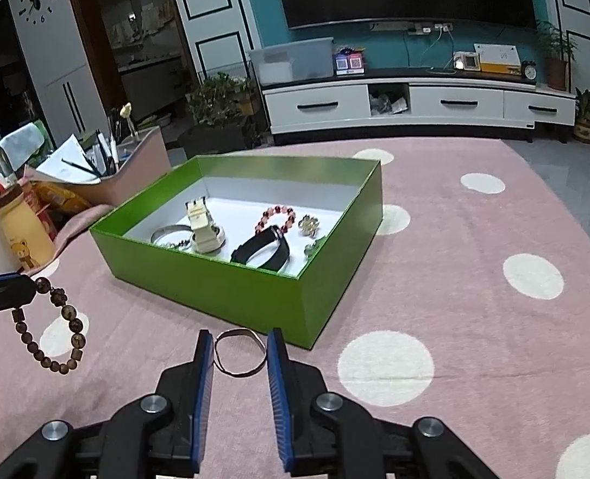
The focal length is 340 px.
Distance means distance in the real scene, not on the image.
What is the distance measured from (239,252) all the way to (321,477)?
23.5 centimetres

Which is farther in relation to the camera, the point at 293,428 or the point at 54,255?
the point at 54,255

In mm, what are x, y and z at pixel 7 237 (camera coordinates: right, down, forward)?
(-450, -9, 385)

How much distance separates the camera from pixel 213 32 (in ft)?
6.159

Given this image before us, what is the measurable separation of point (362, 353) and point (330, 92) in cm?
176.9

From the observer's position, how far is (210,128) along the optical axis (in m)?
1.856

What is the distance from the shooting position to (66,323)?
1.013 feet

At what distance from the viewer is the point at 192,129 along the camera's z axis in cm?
194.8

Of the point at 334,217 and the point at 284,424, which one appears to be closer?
the point at 284,424

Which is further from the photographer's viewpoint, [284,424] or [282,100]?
[282,100]

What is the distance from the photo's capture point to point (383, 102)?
1.794 meters

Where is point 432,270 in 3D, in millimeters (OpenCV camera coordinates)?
(134, 28, 304)

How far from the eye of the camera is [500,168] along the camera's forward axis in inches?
18.25

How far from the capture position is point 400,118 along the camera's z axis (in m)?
1.775

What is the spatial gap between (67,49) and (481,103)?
3.092 metres

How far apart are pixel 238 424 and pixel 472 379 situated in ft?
0.559

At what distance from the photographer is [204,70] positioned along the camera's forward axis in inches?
80.52
